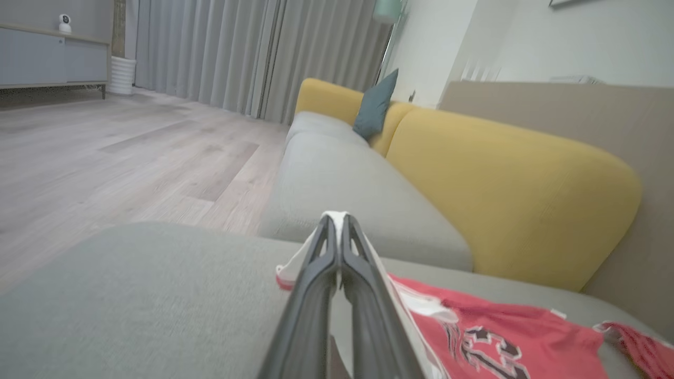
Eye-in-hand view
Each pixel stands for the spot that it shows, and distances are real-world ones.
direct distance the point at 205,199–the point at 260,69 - 2.7 meters
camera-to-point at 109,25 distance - 2.5 meters
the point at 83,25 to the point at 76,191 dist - 2.4 meters
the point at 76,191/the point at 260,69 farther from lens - the point at 260,69
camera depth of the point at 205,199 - 1.2 meters
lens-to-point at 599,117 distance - 0.8 meters
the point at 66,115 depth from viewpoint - 1.6 meters
